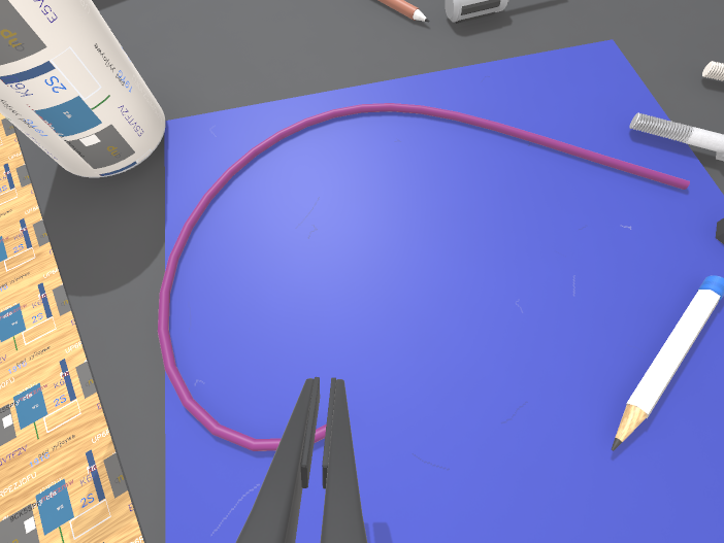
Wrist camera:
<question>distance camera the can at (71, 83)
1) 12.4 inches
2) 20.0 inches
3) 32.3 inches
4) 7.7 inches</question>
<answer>4</answer>
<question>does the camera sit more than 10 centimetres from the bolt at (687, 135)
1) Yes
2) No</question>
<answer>1</answer>
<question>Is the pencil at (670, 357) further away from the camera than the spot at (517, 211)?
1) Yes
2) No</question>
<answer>2</answer>
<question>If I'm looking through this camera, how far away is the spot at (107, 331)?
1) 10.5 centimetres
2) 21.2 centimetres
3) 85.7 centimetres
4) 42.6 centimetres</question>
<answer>2</answer>
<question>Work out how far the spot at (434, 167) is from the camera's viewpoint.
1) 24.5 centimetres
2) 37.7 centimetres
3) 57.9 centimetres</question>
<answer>1</answer>
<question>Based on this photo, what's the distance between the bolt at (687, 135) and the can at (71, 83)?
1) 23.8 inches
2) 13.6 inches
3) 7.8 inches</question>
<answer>2</answer>
